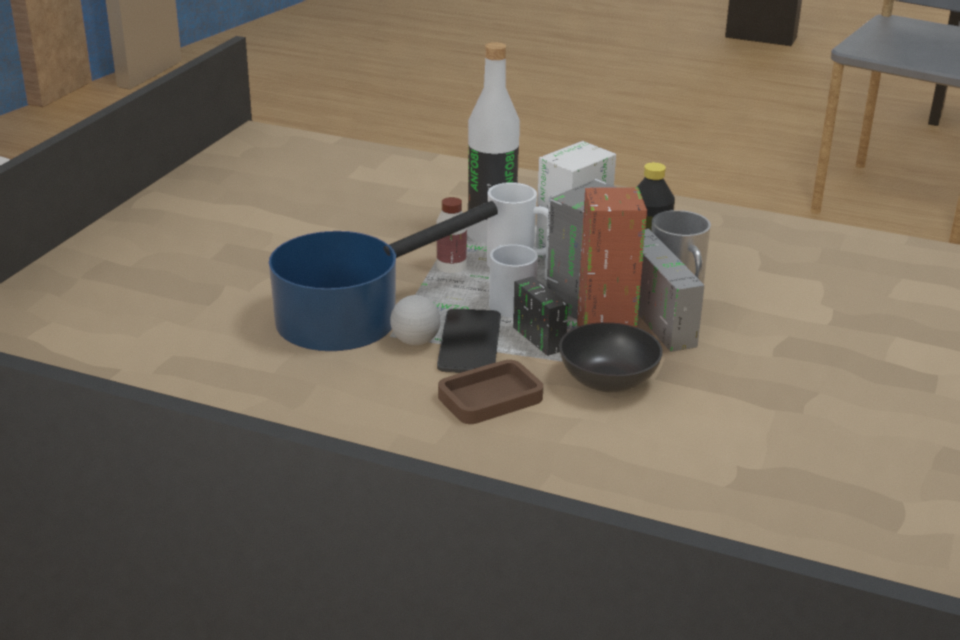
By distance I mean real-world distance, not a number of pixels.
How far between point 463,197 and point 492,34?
2929 mm

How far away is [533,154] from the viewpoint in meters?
3.960

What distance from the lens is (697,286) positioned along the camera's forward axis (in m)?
1.703

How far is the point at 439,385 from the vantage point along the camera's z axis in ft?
5.345

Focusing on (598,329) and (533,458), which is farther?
(598,329)

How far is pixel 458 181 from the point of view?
220.9 cm

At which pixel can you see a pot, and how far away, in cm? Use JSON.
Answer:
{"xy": [346, 266], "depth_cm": 185.2}

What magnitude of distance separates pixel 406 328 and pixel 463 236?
248mm

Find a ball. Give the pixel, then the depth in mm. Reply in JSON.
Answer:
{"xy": [415, 320], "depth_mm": 1706}

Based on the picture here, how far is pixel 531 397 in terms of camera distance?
5.317ft

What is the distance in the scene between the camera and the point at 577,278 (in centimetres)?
178.3

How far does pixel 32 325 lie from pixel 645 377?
2.723 ft

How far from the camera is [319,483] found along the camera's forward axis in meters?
1.167

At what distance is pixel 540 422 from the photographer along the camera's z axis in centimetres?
159.7

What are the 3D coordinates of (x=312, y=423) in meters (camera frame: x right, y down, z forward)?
(-0.203, 0.125, 1.589)

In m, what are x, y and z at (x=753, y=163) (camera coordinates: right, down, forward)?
(0.819, -0.469, 3.925)

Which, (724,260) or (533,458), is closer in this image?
(533,458)

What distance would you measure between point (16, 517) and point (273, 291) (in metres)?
0.498

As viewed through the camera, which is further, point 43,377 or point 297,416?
point 297,416
